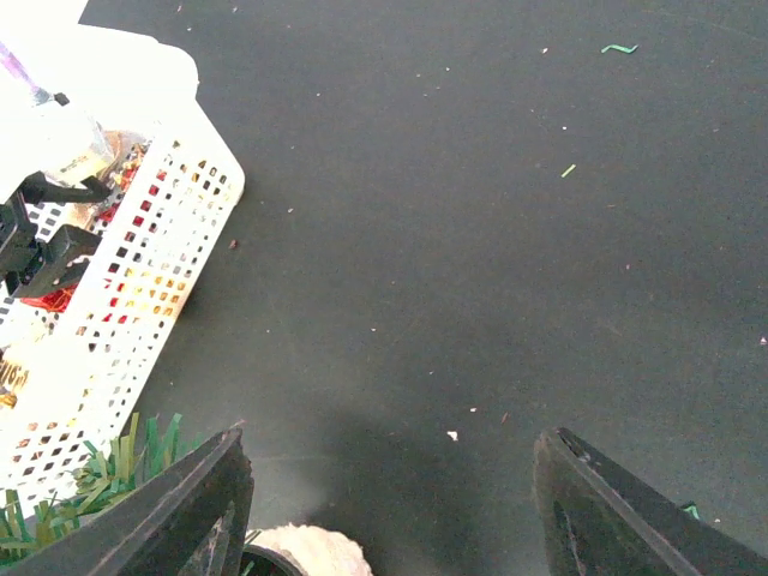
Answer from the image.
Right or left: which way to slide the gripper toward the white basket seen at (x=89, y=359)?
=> left
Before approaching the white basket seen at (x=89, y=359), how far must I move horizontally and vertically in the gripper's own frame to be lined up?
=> left by 0.185 m, down by 0.093 m
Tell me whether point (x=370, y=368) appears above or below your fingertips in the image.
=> above
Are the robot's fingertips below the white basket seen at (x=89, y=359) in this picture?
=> yes
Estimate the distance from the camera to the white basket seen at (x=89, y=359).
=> 0.288 m
